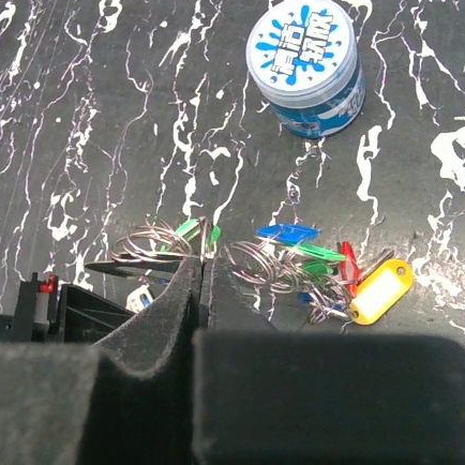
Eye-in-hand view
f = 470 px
<question>will need to grip the yellow tag, how wide is it
Report lengths in centimeters.</question>
<answer>That'd be about 2.2 centimeters.</answer>
<question>At what distance from the camera does the yellow tag appear (centimeters)?</question>
<answer>Depth: 28.9 centimeters.</answer>
<question>Please estimate the real-world length of the yellow tag, taking its longest visible dimension. Report lengths in centimeters.</question>
<answer>I'd guess 4.7 centimeters.</answer>
